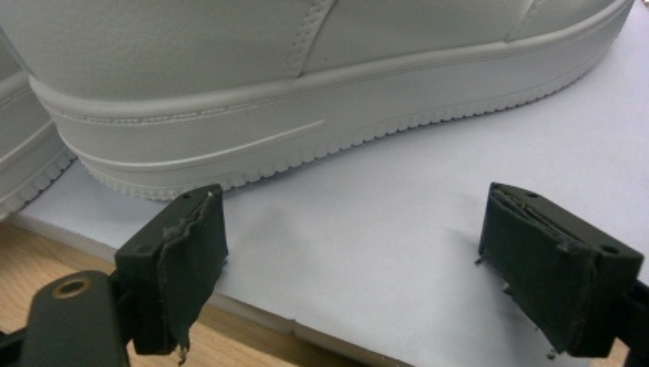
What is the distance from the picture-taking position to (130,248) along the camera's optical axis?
6.1 cm

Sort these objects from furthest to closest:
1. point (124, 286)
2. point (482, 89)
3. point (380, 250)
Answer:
1. point (482, 89)
2. point (380, 250)
3. point (124, 286)

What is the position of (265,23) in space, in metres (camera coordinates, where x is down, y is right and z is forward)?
(-0.039, -0.014, 0.082)

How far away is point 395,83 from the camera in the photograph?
0.114 meters

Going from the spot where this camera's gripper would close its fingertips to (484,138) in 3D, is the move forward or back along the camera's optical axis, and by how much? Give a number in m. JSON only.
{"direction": "forward", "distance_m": 0.026}

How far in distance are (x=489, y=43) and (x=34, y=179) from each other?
0.572 ft

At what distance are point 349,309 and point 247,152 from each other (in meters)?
0.057

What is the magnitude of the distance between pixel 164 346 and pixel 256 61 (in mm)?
69

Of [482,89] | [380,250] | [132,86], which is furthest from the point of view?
[482,89]

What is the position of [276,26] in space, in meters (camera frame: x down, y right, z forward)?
(-0.039, -0.012, 0.084)

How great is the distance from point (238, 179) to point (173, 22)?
53mm

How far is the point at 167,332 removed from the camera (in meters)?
0.062

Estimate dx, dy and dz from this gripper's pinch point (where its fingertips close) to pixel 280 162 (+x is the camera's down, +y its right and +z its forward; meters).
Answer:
(-0.014, -0.024, 0.004)

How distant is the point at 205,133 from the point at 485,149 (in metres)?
0.107

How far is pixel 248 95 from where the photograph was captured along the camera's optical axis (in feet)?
0.309

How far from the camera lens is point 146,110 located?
0.291ft

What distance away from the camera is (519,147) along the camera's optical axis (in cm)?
13.4

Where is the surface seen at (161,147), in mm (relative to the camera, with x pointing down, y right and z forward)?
(-10, -47, 96)

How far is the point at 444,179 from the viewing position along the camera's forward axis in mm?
125

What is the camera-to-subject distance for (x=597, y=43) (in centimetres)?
15.1

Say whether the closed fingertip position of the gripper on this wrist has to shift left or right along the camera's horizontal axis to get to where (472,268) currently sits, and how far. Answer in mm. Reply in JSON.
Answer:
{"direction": "right", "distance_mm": 37}

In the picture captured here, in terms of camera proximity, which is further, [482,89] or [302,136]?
[482,89]

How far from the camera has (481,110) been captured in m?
0.141

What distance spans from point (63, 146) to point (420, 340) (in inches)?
5.76

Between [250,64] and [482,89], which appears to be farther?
[482,89]

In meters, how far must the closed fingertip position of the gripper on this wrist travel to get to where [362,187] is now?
0.014

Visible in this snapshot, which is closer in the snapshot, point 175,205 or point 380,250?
point 175,205
